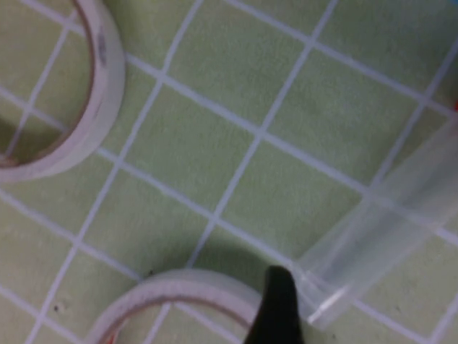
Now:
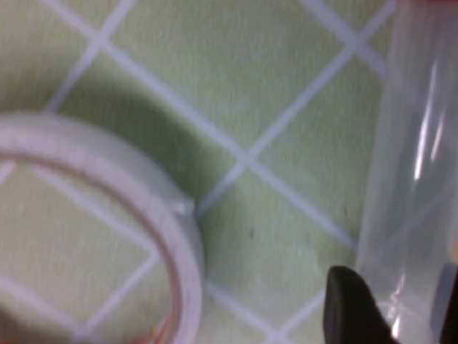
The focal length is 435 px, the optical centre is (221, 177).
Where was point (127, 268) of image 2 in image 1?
out of view
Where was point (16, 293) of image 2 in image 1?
out of view
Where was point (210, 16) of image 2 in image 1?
[276, 195]
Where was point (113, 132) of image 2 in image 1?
[228, 274]
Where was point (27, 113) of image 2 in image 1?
[176, 271]
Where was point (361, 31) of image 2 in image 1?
[372, 186]
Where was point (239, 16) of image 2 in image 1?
[293, 192]
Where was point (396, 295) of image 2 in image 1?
out of view
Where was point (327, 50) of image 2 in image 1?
[354, 201]
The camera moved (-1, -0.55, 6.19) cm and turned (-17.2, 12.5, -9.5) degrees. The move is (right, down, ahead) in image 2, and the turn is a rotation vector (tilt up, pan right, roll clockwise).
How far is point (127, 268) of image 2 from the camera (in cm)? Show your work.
Match in image 1: out of view, so can't triangulate
Depth by eye ~ 12.9 cm
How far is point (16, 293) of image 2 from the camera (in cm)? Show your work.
Match in image 1: out of view, so can't triangulate
Depth by eye ~ 13.2 cm
